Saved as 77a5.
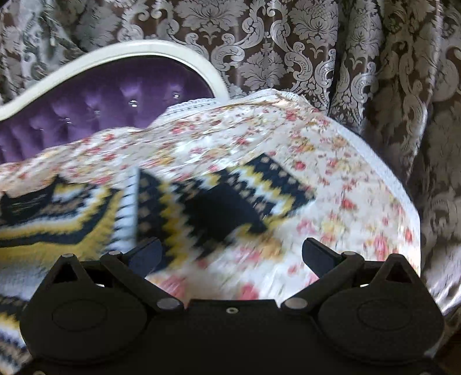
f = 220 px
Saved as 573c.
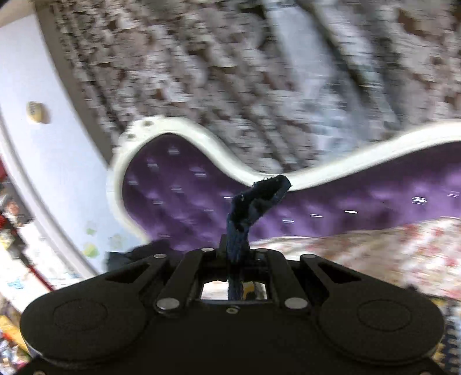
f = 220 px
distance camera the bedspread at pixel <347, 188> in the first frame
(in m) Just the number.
0.28

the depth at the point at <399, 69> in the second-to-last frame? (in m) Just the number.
0.30

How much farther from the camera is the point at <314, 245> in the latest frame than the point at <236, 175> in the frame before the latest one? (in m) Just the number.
0.23

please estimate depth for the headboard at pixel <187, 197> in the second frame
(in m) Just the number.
0.70

